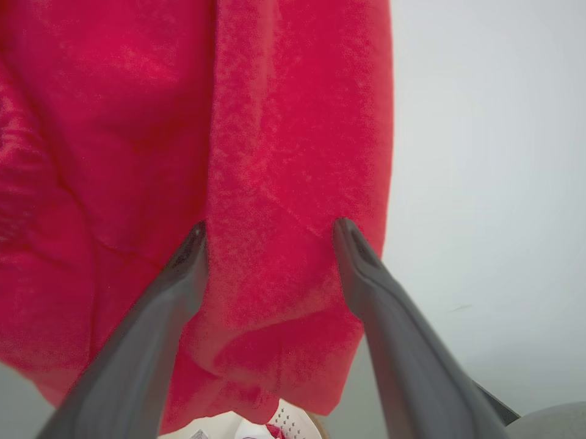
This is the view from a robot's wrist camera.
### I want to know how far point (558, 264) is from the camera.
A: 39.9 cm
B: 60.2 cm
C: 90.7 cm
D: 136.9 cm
B

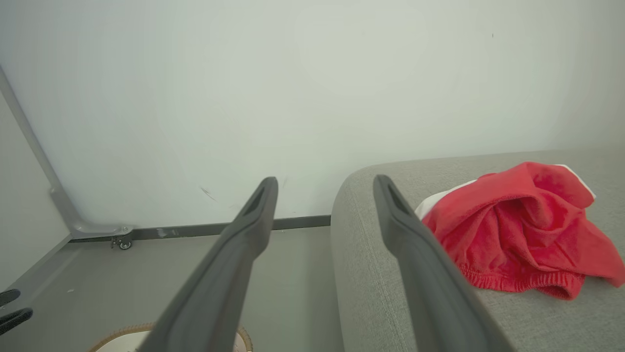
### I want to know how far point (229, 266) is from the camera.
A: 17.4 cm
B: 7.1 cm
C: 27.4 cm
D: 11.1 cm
B

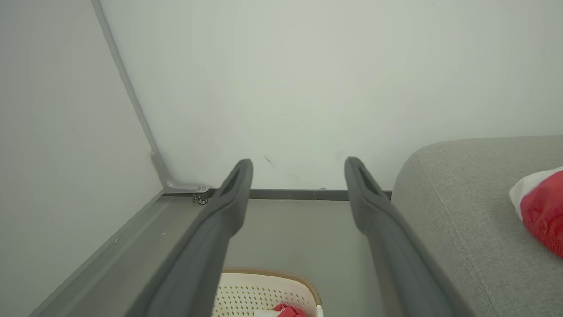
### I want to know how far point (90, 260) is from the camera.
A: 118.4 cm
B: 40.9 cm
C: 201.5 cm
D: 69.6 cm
D

